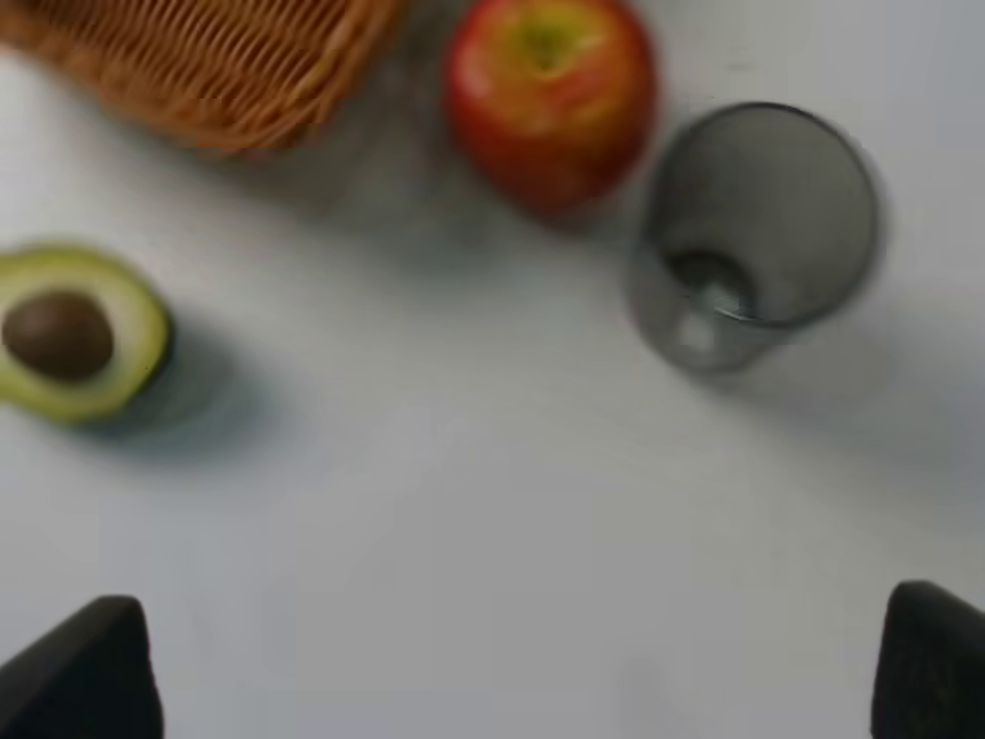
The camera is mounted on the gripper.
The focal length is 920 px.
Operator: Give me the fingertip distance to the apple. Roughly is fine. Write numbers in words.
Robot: Twenty-three centimetres.
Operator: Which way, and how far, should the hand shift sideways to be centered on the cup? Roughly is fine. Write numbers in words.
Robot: Ten centimetres to the right.
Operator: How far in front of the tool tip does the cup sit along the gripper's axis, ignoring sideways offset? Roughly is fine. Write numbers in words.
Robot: Twenty-four centimetres.
